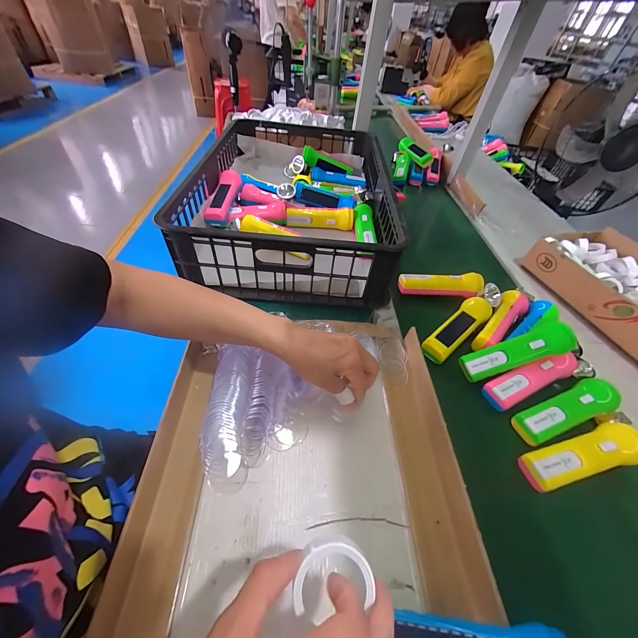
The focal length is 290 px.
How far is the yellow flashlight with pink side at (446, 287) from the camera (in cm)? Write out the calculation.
Opposite edges: (397, 286), (484, 284)
Real span ≈ 17.5 cm
Span in pixels = √((484 - 397)² + (286 - 284)²) = 87 px
Depth = focal length · real span / span in pixels = 290 · 17.5 / 87 = 58.3 cm
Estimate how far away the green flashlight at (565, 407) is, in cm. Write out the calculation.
Opposite edges: (516, 433), (616, 388)
Real span ≈ 15.7 cm
Span in pixels = √((616 - 516)² + (433 - 388)²) = 110 px
Depth = focal length · real span / span in pixels = 290 · 15.7 / 110 = 41.4 cm
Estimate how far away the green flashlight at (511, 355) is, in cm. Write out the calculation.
Opposite edges: (461, 368), (573, 331)
Real span ≈ 18.2 cm
Span in pixels = √((573 - 461)² + (368 - 331)²) = 118 px
Depth = focal length · real span / span in pixels = 290 · 18.2 / 118 = 44.7 cm
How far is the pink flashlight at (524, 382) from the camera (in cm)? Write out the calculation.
Opposite edges: (487, 400), (574, 354)
Real span ≈ 15.2 cm
Span in pixels = √((574 - 487)² + (400 - 354)²) = 98 px
Depth = focal length · real span / span in pixels = 290 · 15.2 / 98 = 45.0 cm
